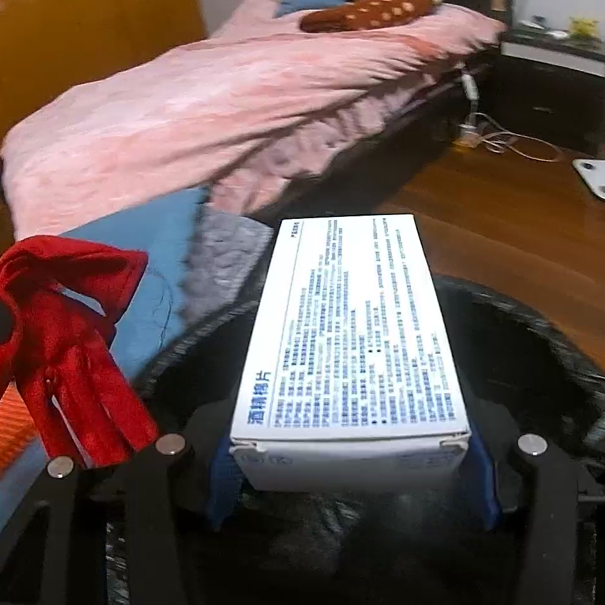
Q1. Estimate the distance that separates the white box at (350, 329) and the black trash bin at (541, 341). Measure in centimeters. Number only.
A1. 19.1

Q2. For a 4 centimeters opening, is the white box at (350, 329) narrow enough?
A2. No.

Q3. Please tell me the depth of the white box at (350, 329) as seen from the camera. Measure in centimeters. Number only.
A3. 10.5

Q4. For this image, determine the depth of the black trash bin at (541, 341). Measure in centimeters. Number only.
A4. 24.2

